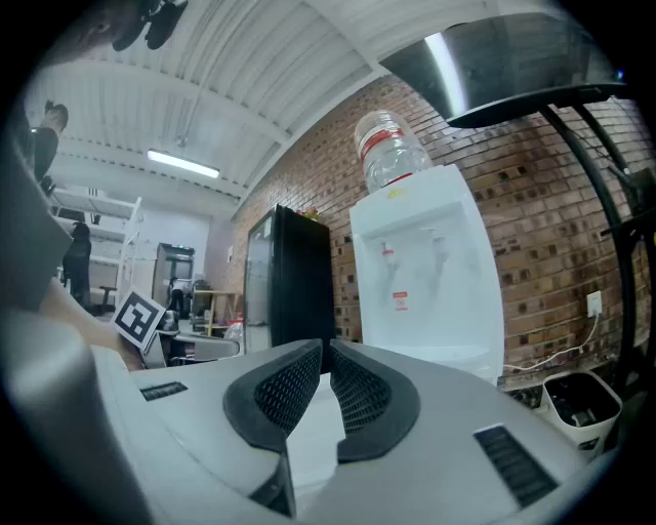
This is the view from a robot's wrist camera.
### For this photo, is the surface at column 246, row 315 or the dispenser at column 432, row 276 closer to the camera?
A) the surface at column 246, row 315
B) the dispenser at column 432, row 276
B) the dispenser at column 432, row 276

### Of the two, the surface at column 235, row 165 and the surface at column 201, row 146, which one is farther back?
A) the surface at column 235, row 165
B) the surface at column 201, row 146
A) the surface at column 235, row 165

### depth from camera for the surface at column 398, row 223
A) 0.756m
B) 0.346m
B) 0.346m

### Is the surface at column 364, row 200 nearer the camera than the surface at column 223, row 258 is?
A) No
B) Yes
B) Yes

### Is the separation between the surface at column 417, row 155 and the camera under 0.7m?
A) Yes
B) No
A) Yes

